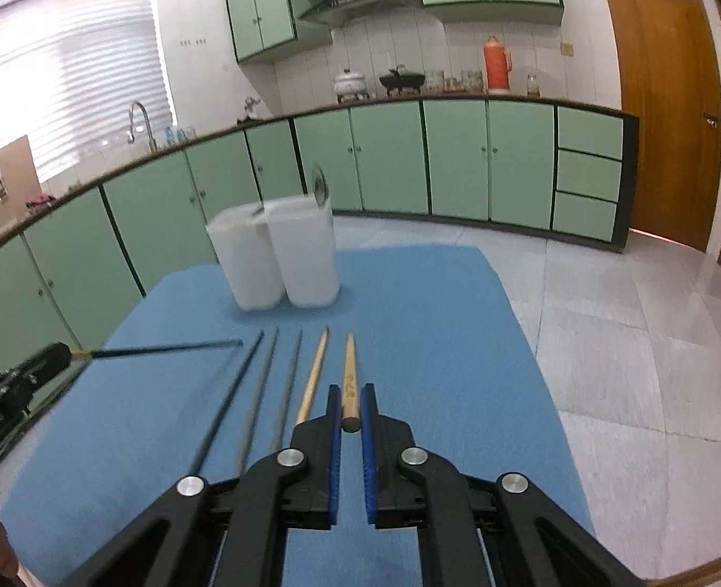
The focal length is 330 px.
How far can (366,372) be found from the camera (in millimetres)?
304

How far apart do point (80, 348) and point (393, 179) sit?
6.468ft

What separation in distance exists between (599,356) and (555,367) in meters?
0.196

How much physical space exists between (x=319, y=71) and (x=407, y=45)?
0.791 metres

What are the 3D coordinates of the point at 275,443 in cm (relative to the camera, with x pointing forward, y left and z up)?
(24.3, 7.0, -12.4)

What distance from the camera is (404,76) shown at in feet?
5.469

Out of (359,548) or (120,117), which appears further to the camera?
(120,117)

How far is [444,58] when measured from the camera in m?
1.756

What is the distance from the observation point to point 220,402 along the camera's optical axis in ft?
0.948

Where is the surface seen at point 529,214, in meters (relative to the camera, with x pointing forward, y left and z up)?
(1.603, -0.945, 0.450)

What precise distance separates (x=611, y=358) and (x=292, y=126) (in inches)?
89.15

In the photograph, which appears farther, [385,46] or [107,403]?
[385,46]

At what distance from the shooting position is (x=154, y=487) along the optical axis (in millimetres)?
203

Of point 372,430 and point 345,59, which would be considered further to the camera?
point 345,59

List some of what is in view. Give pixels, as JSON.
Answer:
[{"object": "black chopstick", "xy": [164, 349]}, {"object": "wooden chopstick", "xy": [349, 373]}]

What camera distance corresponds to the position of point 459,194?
69.53 inches

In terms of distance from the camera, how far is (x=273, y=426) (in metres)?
0.260

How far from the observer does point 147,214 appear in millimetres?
1304
